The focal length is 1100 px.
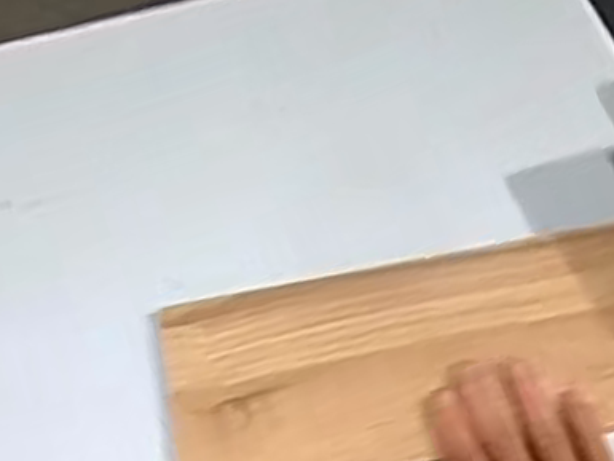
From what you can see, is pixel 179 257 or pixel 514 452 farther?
pixel 179 257

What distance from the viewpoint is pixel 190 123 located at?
2.752 feet

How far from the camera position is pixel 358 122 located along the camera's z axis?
2.720 feet

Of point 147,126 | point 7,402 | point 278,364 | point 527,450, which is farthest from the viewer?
point 147,126

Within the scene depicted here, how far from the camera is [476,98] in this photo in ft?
2.66

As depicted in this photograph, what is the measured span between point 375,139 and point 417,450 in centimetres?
28.1

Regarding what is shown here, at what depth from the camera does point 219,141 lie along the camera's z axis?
2.736 feet

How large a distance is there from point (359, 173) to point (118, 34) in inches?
8.91

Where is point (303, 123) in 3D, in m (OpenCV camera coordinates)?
(-0.003, -0.081, 0.834)

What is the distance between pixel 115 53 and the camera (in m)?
0.86

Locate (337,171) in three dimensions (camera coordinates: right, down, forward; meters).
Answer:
(0.022, -0.044, 0.819)

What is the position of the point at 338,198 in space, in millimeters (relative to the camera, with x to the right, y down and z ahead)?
(23, -23, 812)

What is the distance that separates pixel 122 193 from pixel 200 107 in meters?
0.09

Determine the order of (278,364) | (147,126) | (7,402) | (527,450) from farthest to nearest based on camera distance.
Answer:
(147,126), (7,402), (278,364), (527,450)

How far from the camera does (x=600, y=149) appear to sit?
756 mm

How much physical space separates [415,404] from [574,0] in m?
0.36

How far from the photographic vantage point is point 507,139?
0.79 metres

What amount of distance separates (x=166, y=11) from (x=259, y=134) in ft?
0.45

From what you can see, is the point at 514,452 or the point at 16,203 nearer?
the point at 514,452

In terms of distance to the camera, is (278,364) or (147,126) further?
(147,126)

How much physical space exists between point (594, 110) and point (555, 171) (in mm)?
58

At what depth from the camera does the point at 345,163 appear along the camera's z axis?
820mm

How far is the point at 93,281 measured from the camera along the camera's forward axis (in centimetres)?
79.8
